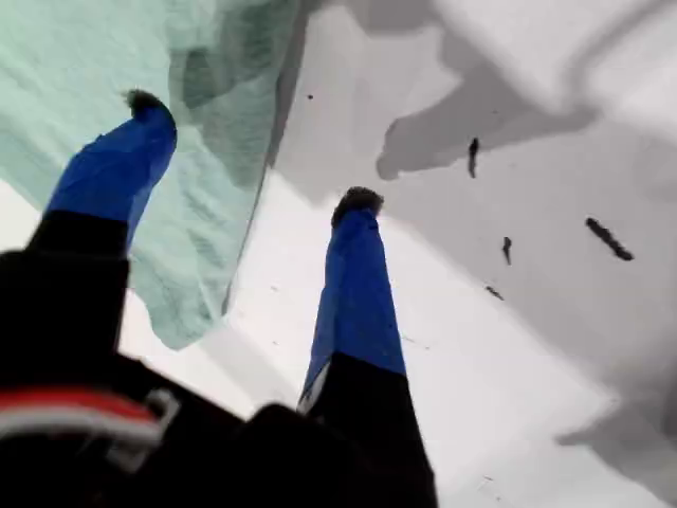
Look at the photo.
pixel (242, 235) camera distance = 0.222 metres
